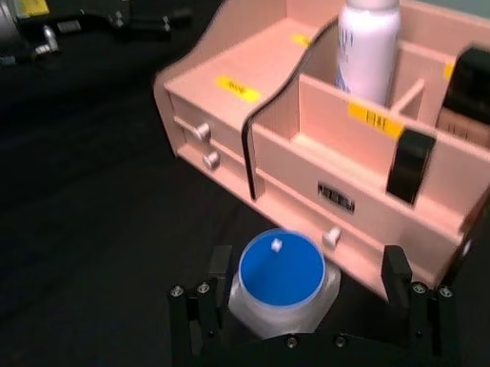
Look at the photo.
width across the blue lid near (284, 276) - 5.2 cm.
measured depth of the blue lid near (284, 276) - 22.8 cm.
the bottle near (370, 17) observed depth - 24.6 cm.
